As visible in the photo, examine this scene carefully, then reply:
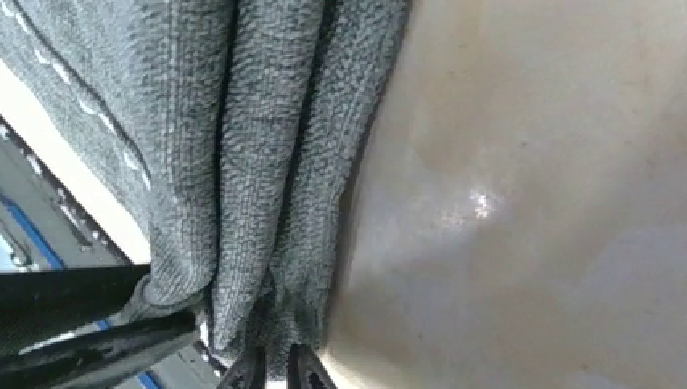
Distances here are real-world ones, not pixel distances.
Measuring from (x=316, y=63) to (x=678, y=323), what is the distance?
0.057m

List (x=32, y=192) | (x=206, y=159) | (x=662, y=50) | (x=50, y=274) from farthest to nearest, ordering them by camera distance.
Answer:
(x=32, y=192) → (x=50, y=274) → (x=206, y=159) → (x=662, y=50)

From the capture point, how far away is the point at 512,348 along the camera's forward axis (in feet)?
0.325

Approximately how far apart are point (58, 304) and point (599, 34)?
4.36 inches

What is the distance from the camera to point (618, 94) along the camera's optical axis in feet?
0.233

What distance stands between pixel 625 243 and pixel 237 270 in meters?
0.072

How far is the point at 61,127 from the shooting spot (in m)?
0.204

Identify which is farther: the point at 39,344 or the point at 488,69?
the point at 39,344

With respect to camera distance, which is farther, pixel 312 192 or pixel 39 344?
pixel 39 344

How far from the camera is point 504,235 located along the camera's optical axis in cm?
9.1

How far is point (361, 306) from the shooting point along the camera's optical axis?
127 mm

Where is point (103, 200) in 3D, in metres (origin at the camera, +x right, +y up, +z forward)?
(-0.080, -0.002, 0.229)

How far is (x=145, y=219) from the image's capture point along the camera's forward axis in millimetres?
175

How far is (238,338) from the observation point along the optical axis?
0.469ft

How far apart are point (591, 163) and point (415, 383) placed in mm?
62

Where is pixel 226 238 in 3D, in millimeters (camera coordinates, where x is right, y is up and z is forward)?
(-21, -8, 124)

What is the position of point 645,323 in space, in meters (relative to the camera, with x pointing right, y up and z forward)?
(0.034, -0.015, 0.080)

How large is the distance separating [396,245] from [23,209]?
277mm

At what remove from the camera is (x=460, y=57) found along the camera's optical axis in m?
0.085

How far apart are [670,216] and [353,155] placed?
4.6 cm

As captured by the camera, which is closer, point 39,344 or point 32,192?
point 39,344

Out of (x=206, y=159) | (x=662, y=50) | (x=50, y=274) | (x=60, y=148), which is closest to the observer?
(x=662, y=50)

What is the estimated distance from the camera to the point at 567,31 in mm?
72
